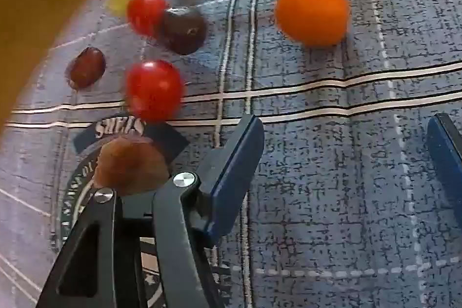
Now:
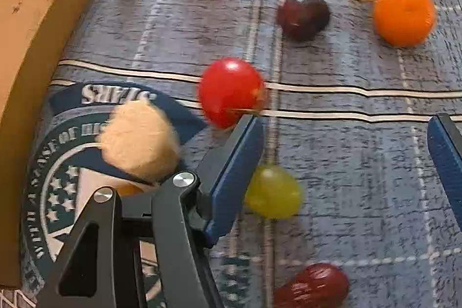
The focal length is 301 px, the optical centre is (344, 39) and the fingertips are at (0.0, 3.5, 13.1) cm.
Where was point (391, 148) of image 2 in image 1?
[369, 143]
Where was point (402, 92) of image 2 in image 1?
[383, 74]
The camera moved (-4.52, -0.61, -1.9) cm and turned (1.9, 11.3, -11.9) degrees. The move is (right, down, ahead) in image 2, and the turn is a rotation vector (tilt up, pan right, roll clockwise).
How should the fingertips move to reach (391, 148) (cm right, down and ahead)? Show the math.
Match in image 1: (369, 143)
Lens distortion: small
With the camera's turn undone = (369, 143) rotated by (-1.9, -11.3, 11.9) degrees = (286, 152)
Shift in x = 286 - 391 = -105 px
Pixels from centre = 286 - 344 = -58 px
Depth = (focal length * move right - pixels from centre * move ahead) / shift = (301 * (-4.52) - (-58) * (-1.9)) / (-105) = (-1360.52 - 110.2) / (-105) = -1470.72 / (-105) = 14.0 cm
Right of the camera ≈ 2.3 cm
Down from the camera ≈ 5.3 cm
Offset = (right, down, depth) - fingertips = (2.3, 5.3, 14.0) - (0.0, 3.5, 13.1) = (2.3, 1.8, 0.9) cm
Is that point where the fingertips would close? no
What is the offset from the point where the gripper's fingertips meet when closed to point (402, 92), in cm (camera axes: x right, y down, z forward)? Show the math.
Match in image 1: (383, 74)
Lens distortion: small
With the camera's turn undone = (383, 74) rotated by (-1.9, -11.3, 11.9) degrees = (315, 85)
Shift in x = 315 - 402 = -87 px
Pixels from centre = 315 - 344 = -29 px
Depth = (focal length * move right - pixels from centre * move ahead) / shift = (301 * (-4.52) - (-29) * (-1.9)) / (-87) = (-1360.52 - 55.1) / (-87) = -1415.62 / (-87) = 16.3 cm
Right of the camera = (x - centre x) * depth / focal length = (402 - 344) * 16.3 / 301 = 3.1 cm
Down from the camera = (y - centre y) * depth / focal length = (92 - 39) * 16.3 / 301 = 2.9 cm
Offset = (right, down, depth) - fingertips = (3.1, 2.9, 16.3) - (0.0, 3.5, 13.1) = (3.1, -0.6, 3.2) cm
Is that point where the fingertips would close? no
